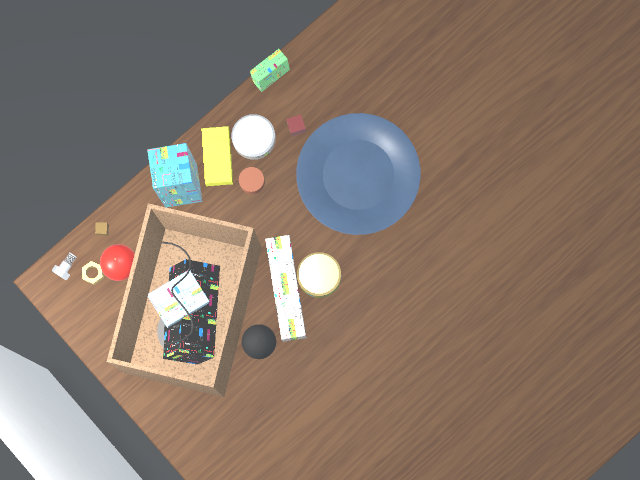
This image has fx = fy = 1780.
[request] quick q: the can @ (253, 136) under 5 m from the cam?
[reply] Yes
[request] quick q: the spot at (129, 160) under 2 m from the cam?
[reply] No
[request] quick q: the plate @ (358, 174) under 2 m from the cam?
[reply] No
